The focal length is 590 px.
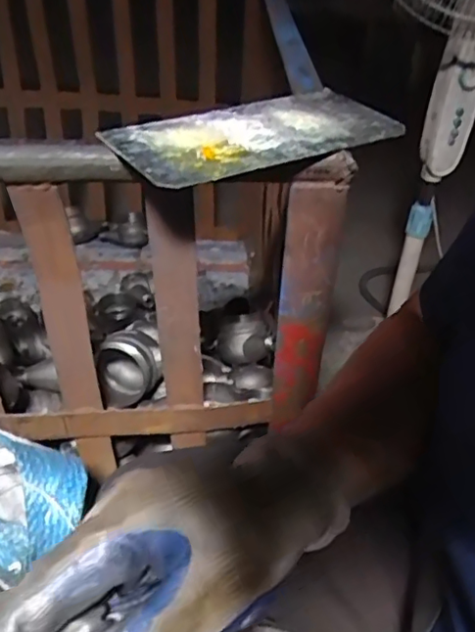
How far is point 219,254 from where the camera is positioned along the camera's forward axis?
63.29 inches

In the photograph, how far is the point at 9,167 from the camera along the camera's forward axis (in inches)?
17.80

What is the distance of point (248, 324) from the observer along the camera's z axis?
0.948 m

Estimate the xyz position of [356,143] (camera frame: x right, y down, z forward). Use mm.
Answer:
(96, -139, 471)

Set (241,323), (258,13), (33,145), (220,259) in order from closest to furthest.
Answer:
(33,145)
(241,323)
(258,13)
(220,259)

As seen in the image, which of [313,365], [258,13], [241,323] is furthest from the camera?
[258,13]

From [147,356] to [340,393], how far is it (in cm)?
40.0

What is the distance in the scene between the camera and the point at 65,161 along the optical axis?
456mm

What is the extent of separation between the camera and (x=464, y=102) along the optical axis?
0.946 metres

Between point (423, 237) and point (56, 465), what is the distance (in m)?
0.848

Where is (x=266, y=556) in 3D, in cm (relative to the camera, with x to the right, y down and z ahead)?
(1.2, 9.4, 22.8)

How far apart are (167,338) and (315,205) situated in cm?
19.5

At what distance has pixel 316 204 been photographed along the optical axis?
486mm

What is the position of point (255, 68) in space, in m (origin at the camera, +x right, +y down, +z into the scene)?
(0.041, -0.567, 1.354)

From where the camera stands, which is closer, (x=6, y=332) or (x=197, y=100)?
(x=6, y=332)

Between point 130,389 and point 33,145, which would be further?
point 130,389

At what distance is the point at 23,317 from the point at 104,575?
105.6 cm

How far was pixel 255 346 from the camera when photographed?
94.8 cm

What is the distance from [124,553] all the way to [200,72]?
1.428 meters

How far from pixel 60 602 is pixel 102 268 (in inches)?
51.90

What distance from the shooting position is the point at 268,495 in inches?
9.56

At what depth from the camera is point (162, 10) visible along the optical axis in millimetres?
1341

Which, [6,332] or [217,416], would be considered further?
[6,332]
